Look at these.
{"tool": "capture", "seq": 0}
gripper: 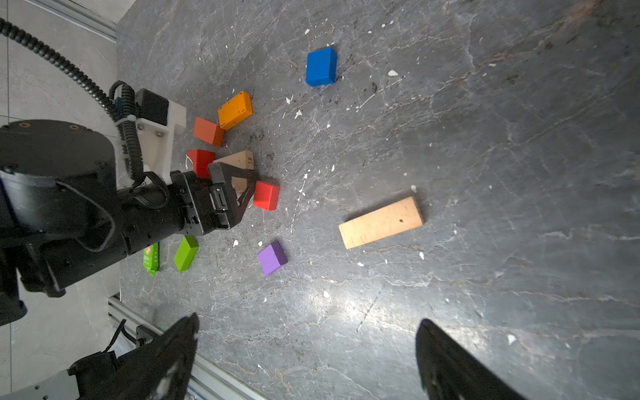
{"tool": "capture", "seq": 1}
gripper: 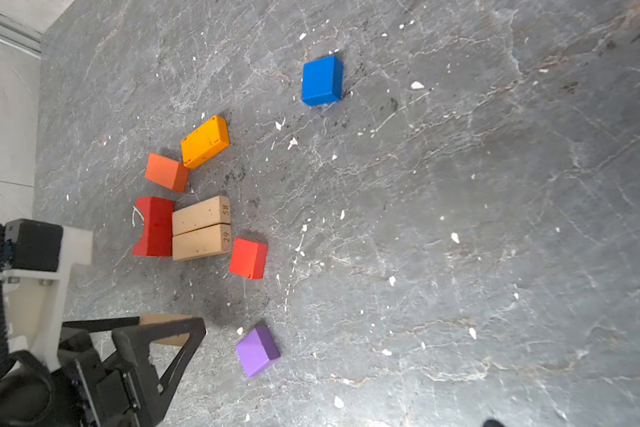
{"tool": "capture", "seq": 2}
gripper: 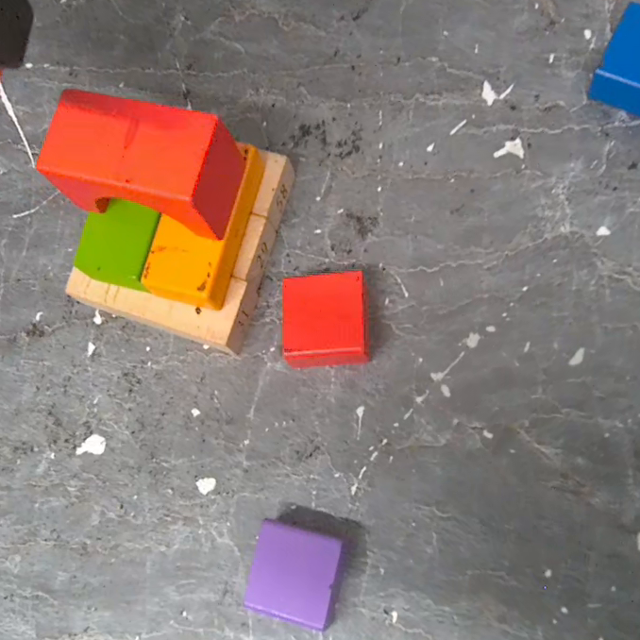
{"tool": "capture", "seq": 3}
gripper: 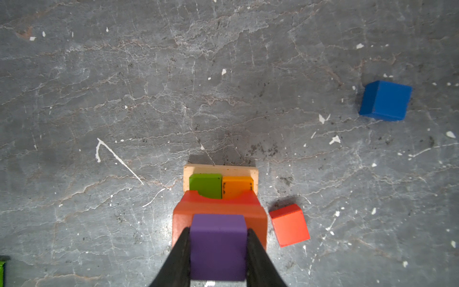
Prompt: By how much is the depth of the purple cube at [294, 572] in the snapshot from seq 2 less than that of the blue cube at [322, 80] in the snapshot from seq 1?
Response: 63 mm

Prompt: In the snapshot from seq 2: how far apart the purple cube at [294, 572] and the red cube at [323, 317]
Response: roughly 85 mm

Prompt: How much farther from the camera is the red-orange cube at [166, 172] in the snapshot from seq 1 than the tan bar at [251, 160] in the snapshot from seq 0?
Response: 77 mm

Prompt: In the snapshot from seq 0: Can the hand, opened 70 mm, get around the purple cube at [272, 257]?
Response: yes

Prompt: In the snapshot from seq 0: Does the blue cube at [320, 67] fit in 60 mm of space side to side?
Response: yes

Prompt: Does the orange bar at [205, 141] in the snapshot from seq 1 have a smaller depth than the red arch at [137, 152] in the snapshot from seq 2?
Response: no

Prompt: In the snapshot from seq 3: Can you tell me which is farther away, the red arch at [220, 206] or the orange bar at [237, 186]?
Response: the orange bar

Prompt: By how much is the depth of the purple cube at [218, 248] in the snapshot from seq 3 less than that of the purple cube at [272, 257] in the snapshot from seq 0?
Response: 197 mm

